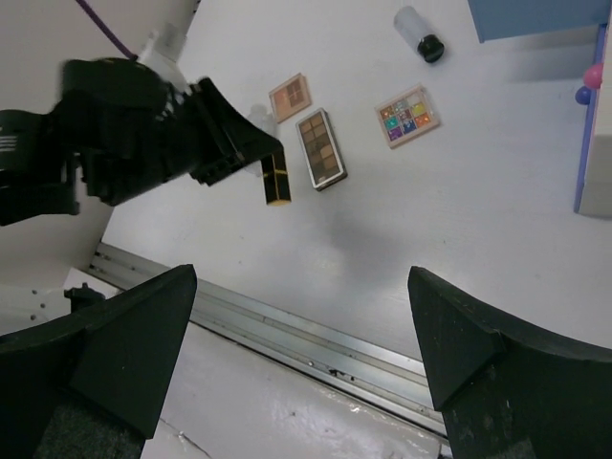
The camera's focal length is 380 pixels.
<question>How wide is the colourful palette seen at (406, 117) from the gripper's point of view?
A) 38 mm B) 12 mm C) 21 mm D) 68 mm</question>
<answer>D</answer>
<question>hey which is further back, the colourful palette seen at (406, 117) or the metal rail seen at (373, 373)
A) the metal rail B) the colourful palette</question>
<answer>B</answer>
